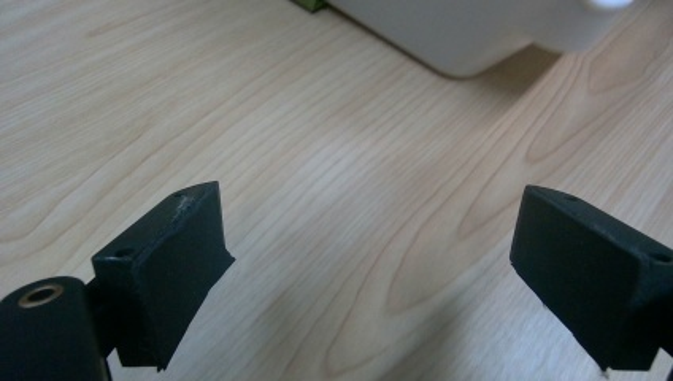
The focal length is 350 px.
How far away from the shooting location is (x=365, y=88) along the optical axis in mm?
171

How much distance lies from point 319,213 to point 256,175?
33 mm

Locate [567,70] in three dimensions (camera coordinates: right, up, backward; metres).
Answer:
(0.118, 0.062, -0.175)

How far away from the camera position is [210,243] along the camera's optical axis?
0.265 ft

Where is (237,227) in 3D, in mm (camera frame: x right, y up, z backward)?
(-39, -14, -134)

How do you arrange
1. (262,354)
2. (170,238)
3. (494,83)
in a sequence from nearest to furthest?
(170,238), (262,354), (494,83)

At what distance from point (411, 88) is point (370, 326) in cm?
11.4

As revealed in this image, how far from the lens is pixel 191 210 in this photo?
0.074 metres

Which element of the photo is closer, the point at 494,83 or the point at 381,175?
the point at 381,175

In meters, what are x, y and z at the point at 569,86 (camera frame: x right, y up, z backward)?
(0.115, 0.052, -0.169)

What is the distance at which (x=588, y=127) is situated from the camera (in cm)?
15.6

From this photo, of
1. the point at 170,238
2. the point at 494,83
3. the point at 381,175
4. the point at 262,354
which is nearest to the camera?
the point at 170,238

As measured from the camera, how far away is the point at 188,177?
146 mm

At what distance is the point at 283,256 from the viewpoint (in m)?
0.128

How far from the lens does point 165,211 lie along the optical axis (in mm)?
73

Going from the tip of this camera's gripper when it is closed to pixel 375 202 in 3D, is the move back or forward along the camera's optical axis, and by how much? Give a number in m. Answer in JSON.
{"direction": "forward", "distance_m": 0.025}

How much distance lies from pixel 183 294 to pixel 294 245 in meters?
0.062

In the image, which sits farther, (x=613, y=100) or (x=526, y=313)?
(x=613, y=100)

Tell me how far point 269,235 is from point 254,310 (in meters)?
0.028

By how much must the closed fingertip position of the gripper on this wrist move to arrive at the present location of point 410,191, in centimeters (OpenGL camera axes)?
(2.0, 0.7, -2.7)

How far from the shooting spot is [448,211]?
0.445 ft

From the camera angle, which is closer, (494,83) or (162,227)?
(162,227)

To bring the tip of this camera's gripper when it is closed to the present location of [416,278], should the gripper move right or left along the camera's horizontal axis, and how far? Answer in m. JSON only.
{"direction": "right", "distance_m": 0.019}

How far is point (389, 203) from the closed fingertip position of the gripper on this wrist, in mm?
27

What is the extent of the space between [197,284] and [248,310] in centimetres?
4.8

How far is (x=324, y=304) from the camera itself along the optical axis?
119mm

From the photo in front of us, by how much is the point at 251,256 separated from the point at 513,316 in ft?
0.307
